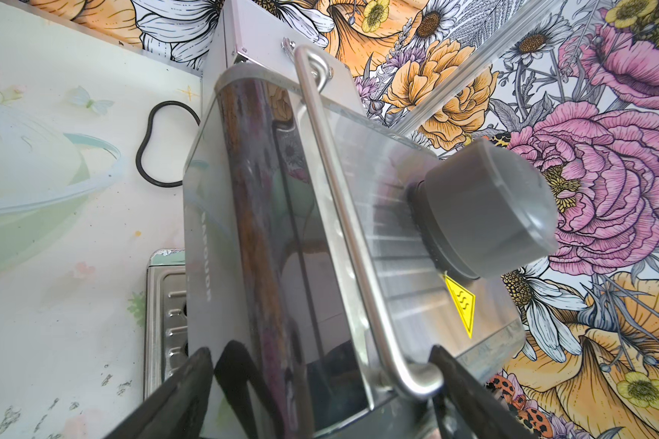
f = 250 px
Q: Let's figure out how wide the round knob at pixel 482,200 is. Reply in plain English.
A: The round knob at pixel 482,200 has a width of 72 mm.
